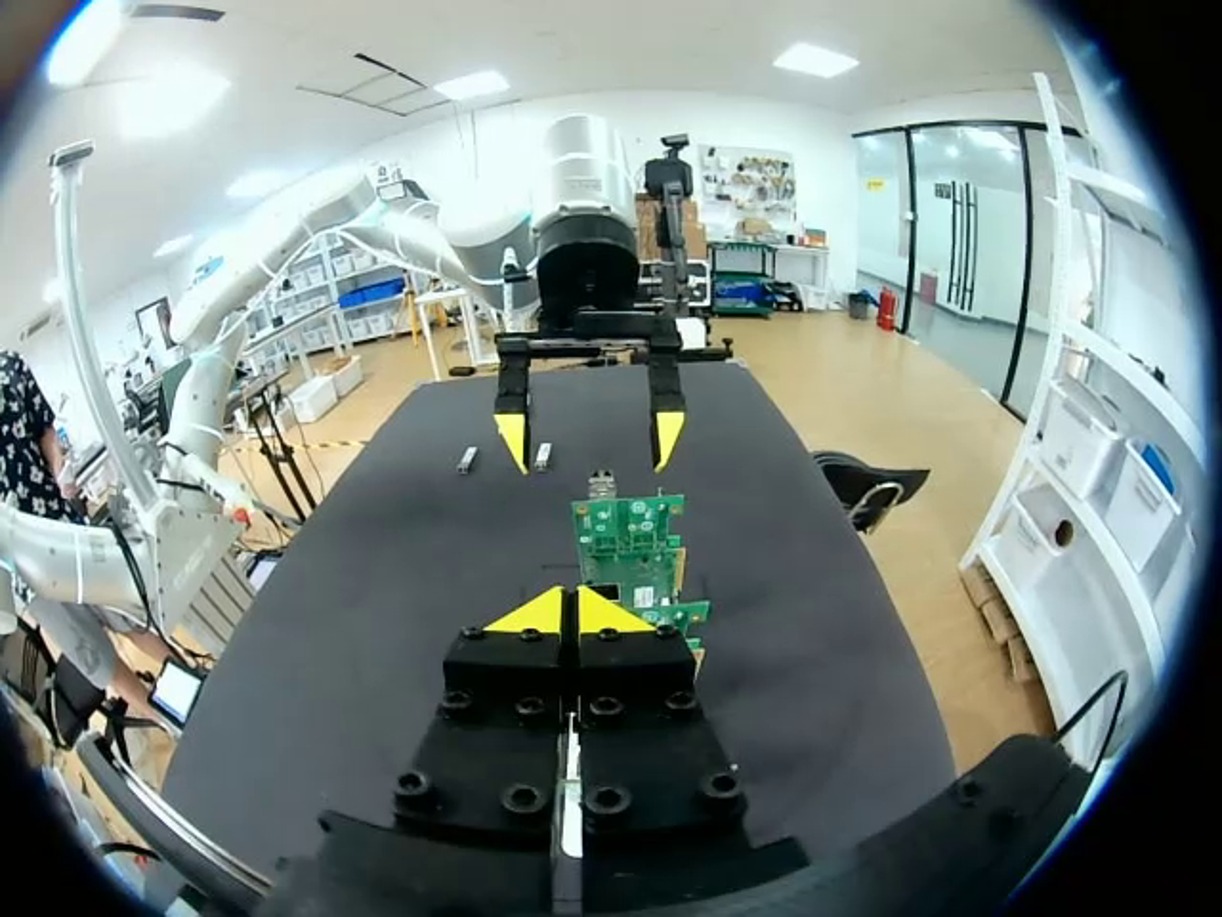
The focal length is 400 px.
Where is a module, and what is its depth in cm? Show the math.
Pixel: (631, 554)
Edges: (581, 568), (679, 544)
Span in the image = √((679 − 581)² + (568 − 544)²) = 101 px
Real span ≈ 6.5 cm
Depth = focal length × real span / span in the image = 400 × 6.5 / 101 = 25.7 cm
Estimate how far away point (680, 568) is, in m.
0.256
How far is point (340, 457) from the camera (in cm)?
213.7
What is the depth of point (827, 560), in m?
0.332
